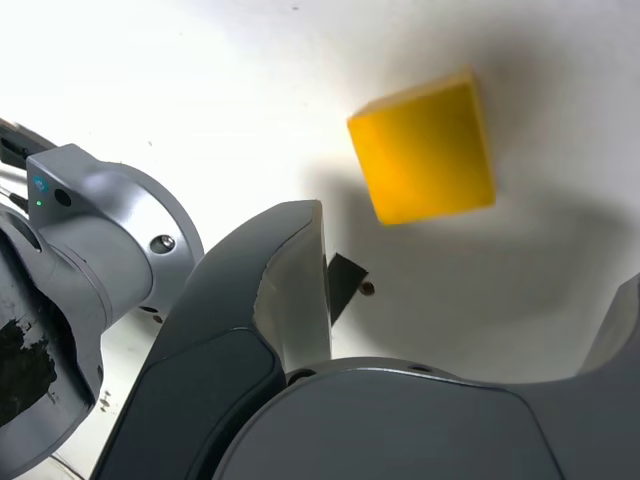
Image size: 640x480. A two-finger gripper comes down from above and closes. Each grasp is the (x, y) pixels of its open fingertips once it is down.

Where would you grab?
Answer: [[347, 164], [535, 110]]

